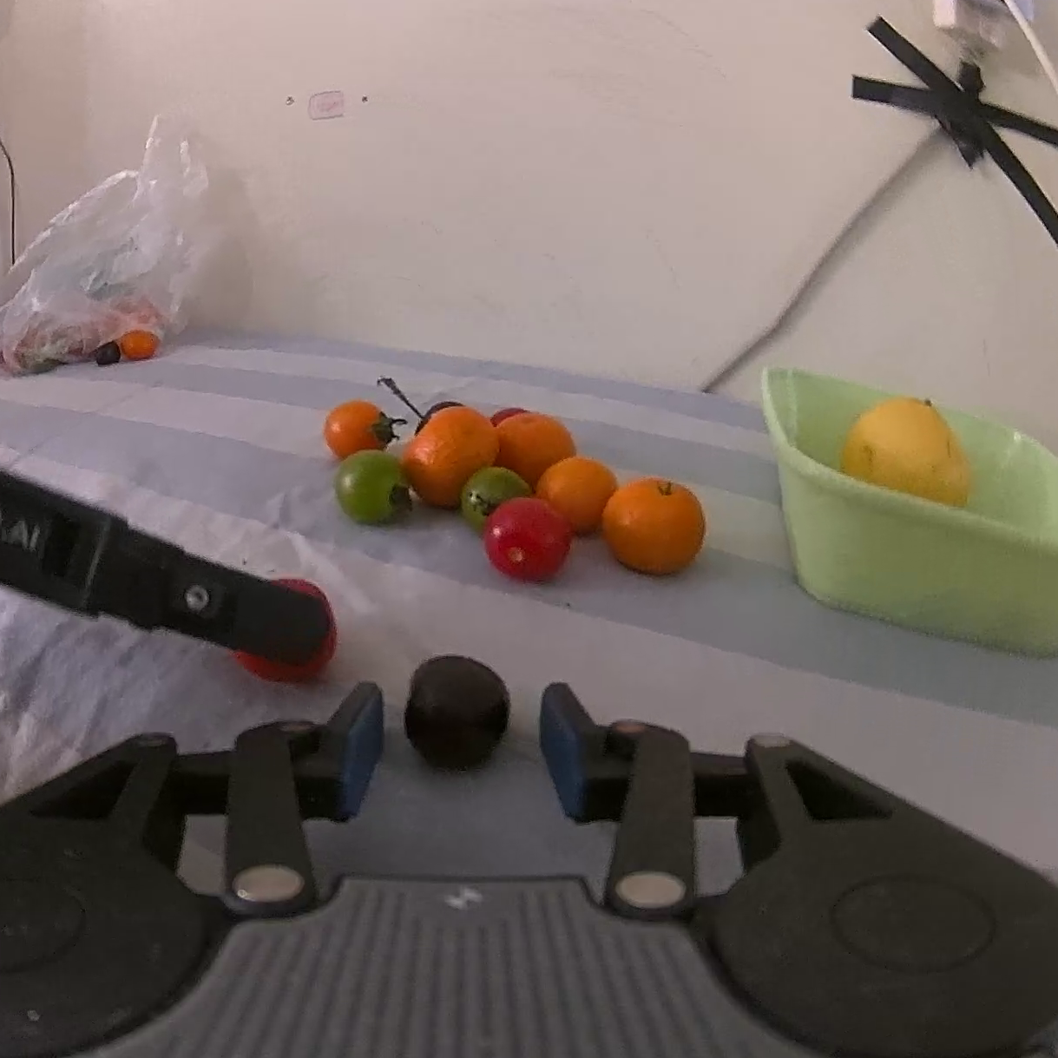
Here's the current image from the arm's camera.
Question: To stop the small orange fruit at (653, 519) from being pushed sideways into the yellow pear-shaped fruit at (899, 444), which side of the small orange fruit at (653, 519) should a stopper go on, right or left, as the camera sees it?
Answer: Right

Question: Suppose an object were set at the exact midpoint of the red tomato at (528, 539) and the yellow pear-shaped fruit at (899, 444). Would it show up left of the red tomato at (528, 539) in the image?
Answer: No

